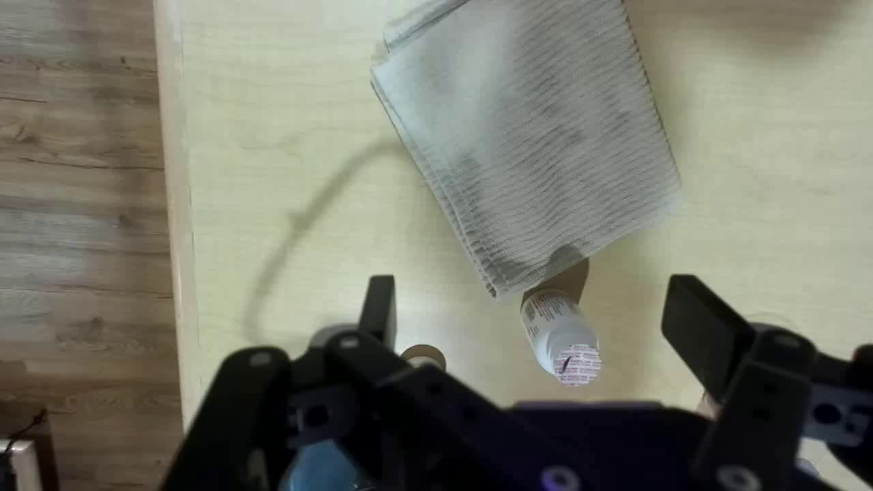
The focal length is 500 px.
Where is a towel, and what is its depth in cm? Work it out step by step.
Location: (525, 137)
Endpoints: (422, 175), (640, 58)
Apparent size = sqrt((640 - 422)^2 + (175 - 58)^2) = 247 px
Real size ≈ 18.4 cm
Depth = focal length * real size / apparent size = 500 * 18.4 / 247 = 37.2 cm
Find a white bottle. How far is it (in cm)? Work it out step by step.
Location: (556, 330)
Endpoints: (533, 349), (591, 327)
Apparent size = sqrt((591 - 533)^2 + (349 - 327)^2) = 62 px
Real size ≈ 4.9 cm
Depth = focal length * real size / apparent size = 500 * 4.9 / 62 = 39.5 cm
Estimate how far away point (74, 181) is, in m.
1.172
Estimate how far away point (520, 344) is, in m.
0.462
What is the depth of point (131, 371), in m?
1.335
